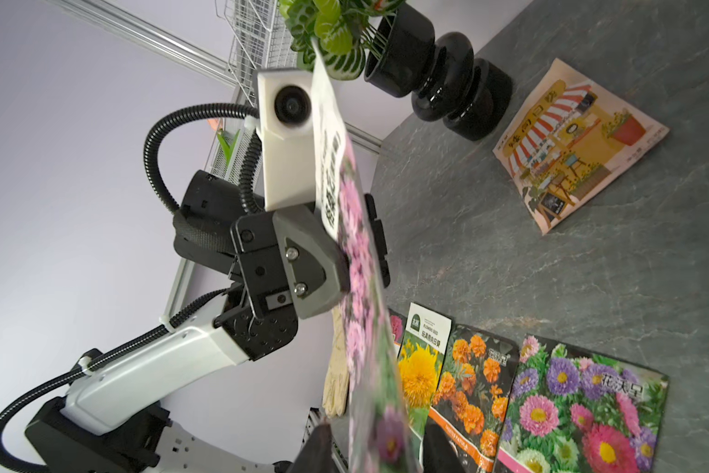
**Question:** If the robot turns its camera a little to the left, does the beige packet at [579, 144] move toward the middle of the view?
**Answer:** no

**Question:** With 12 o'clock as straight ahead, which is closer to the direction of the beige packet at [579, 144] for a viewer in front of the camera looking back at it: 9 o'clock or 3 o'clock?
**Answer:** 9 o'clock

